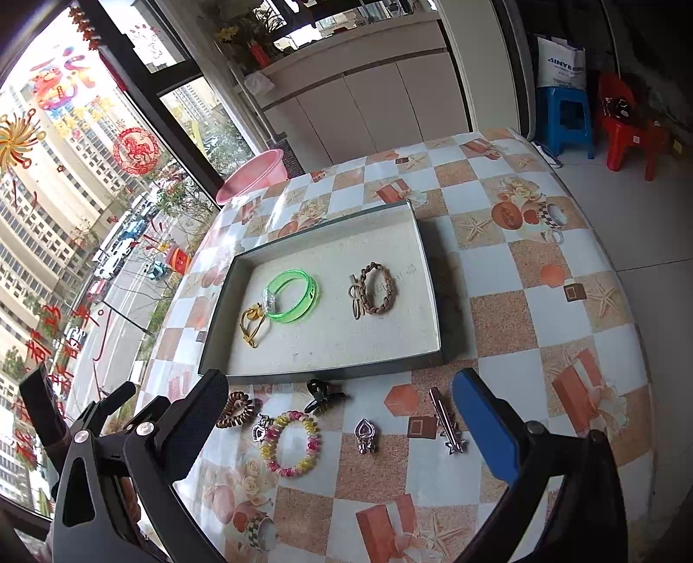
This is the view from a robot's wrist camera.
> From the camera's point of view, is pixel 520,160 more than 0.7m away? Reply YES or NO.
NO
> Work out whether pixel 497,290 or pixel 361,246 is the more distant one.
pixel 361,246
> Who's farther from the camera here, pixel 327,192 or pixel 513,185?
pixel 327,192
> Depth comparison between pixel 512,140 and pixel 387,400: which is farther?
pixel 512,140
